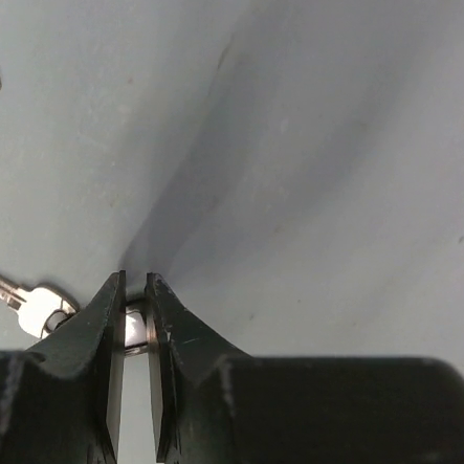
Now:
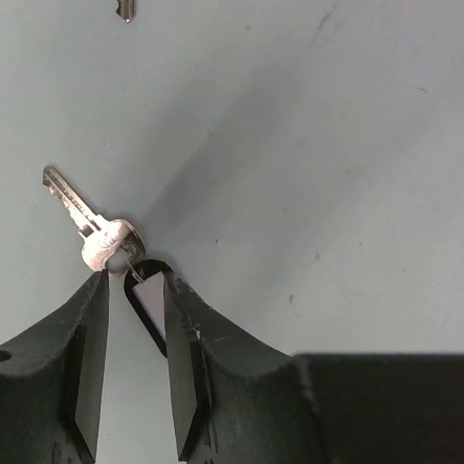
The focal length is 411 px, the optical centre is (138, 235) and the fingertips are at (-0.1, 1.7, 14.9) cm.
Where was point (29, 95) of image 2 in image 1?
out of view
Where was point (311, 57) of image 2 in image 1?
[214, 102]
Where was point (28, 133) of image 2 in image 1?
out of view
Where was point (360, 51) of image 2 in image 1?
[275, 87]
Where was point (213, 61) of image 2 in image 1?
[99, 125]
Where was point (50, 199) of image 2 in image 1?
out of view
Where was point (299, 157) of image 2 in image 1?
[216, 217]
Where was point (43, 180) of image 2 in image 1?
out of view
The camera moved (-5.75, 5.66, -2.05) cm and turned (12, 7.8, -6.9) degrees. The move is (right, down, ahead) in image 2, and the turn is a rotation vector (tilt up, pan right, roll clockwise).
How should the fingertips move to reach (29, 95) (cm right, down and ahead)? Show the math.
Match in image 1: out of view, so can't triangulate
Depth by eye ≈ 16.1 cm
Right of the camera = (x − centre x) × depth ÷ focal length = (29 − 138) × 16.1 ÷ 411 = -4.3 cm
Down from the camera = (y − centre y) × depth ÷ focal length = (95 − 235) × 16.1 ÷ 411 = -5.5 cm
From the fingertips = (right, down, depth) − fingertips = (-4.3, -5.5, 16.1) − (-0.1, 1.7, 14.9) = (-4.2, -7.2, 1.2) cm
Between the fingers? no
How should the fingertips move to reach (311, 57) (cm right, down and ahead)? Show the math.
Match in image 1: (214, 102)
Lens distortion: small
Corrected for the turn = (214, 102) rotated by (-12, -7.8, 6.9) degrees = (165, 200)
Parallax in x = 165 − 311 = -146 px
Pixels from centre = 165 − 138 = 27 px
Depth = (focal length × move right − pixels from centre × move ahead) ÷ parallax = (411 × (-5.75) − 27 × (-2.05)) ÷ (-146) = (-2363.25 − (-55.35)) ÷ (-146) = -2307.9 ÷ (-146) = 15.8 cm
Right of the camera = (x − centre x) × depth ÷ focal length = (311 − 138) × 15.8 ÷ 411 = 6.7 cm
Down from the camera = (y − centre y) × depth ÷ focal length = (57 − 235) × 15.8 ÷ 411 = -6.8 cm
From the fingertips = (right, down, depth) − fingertips = (6.7, -6.8, 15.8) − (-0.1, 1.7, 14.9) = (6.8, -8.5, 0.9) cm
Between the fingers? no
